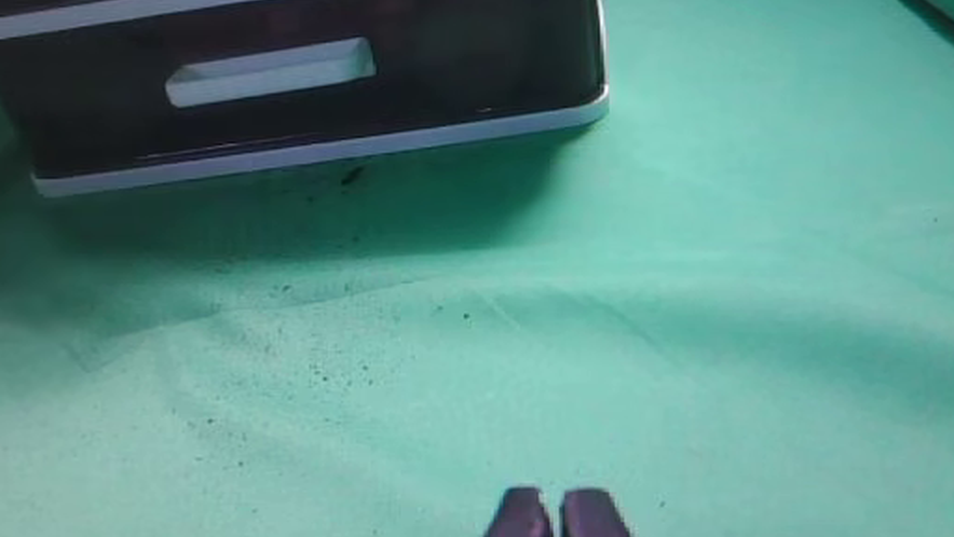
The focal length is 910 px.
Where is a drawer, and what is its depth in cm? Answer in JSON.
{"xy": [349, 71], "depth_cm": 43.7}
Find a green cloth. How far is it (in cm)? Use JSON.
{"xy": [817, 304], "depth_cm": 32.3}
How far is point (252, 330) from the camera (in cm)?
37.2
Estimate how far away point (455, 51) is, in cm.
45.8
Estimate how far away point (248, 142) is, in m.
0.494
